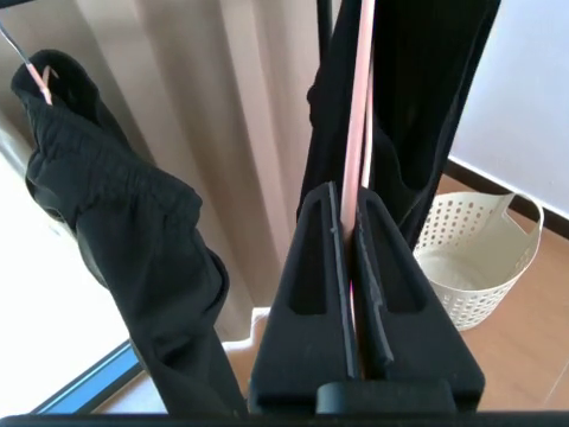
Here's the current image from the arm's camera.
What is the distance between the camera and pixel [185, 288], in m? Estimated at 0.394m.
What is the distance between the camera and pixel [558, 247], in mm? Estimated at 1347mm.
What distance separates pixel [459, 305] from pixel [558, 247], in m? Somewhere around 0.625m.
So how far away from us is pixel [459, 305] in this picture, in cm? Looks like 104.4cm.
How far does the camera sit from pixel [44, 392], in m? That's 1.195m.
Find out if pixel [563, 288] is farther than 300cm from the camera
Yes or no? No
